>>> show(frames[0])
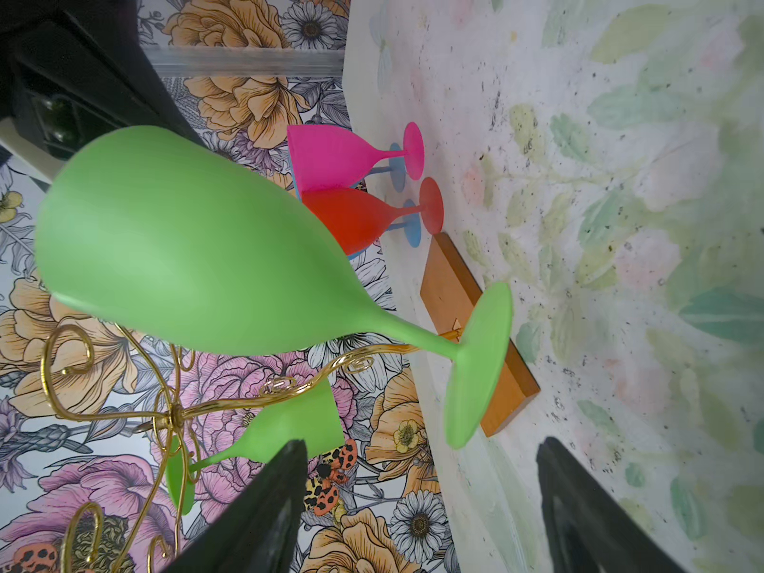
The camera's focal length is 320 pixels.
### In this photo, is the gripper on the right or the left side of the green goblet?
Right.

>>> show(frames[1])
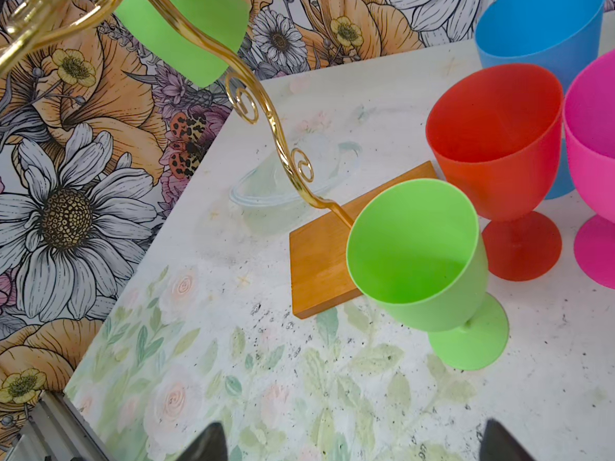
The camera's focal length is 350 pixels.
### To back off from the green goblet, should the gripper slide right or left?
Left.

